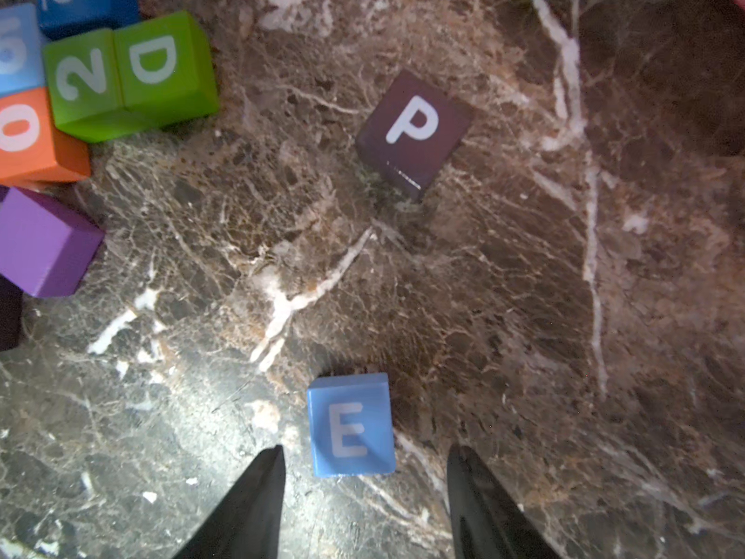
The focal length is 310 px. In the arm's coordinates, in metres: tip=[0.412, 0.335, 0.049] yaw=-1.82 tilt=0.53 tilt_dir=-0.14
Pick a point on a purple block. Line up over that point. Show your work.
Purple block: pixel (40, 243)
Where the gripper would land: (365, 442)
Error right in the image ~ -0.125 m
Error up in the image ~ 0.067 m
Image right, in the arm's axes = (cos(yaw), sin(yaw)) = (cos(-1.82), sin(-1.82)) = (-0.247, -0.969)
Image up, in the arm's axes = (-sin(yaw), cos(yaw)) = (0.969, -0.247)
Move = error right * image right + error up * image up = -0.125 * (-0.247, -0.969) + 0.067 * (0.969, -0.247) = (0.096, 0.105) m
New position = tip + move = (0.412, 0.335) + (0.096, 0.105) = (0.508, 0.440) m
Length of the move = sqrt(0.096**2 + 0.105**2) = 0.142 m
Lined up to begin with (within 0.02 m)? 0.142 >= 0.02, so no
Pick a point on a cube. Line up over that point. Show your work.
Cube: pixel (6, 37)
Where the gripper would land: (365, 442)
Error right in the image ~ -0.139 m
Error up in the image ~ 0.141 m
Image right, in the arm's axes = (cos(yaw), sin(yaw)) = (cos(-1.82), sin(-1.82)) = (-0.247, -0.969)
Image up, in the arm's axes = (-sin(yaw), cos(yaw)) = (0.969, -0.247)
Move = error right * image right + error up * image up = -0.139 * (-0.247, -0.969) + 0.141 * (0.969, -0.247) = (0.171, 0.100) m
New position = tip + move = (0.412, 0.335) + (0.171, 0.100) = (0.583, 0.435) m
Length of the move = sqrt(0.171**2 + 0.100**2) = 0.198 m
Lined up to begin with (within 0.02 m)? 0.198 >= 0.02, so no
